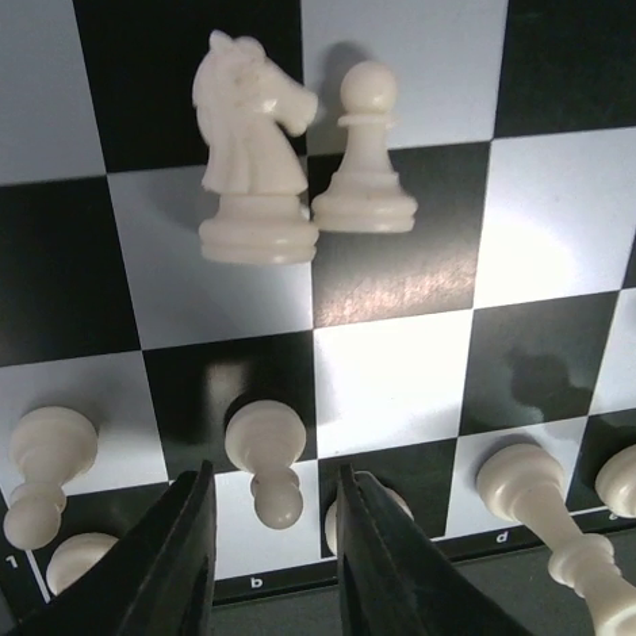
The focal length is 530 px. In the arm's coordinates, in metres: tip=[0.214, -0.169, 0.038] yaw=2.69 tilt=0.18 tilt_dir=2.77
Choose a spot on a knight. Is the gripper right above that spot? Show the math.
Knight: pixel (252, 150)
Going straight down, the gripper lands at: (278, 498)
Gap right in the image: about -0.003 m
Gap up in the image: about 0.060 m
Image right, in the arm's axes = (cos(yaw), sin(yaw)) = (cos(2.69), sin(2.69)) = (-0.900, 0.436)
Image up, in the arm's axes = (-sin(yaw), cos(yaw)) = (-0.436, -0.900)
Move = gap right * image right + gap up * image up = -0.003 * (-0.900, 0.436) + 0.060 * (-0.436, -0.900) = (-0.023, -0.055) m
Goal = tip + move = (0.214, -0.169) + (-0.023, -0.055) = (0.191, -0.224) m
Length of the move = sqrt((-0.023)^2 + (-0.055)^2) = 0.060 m
Lined up (within 0.02 m)? 0.060 >= 0.02, so no
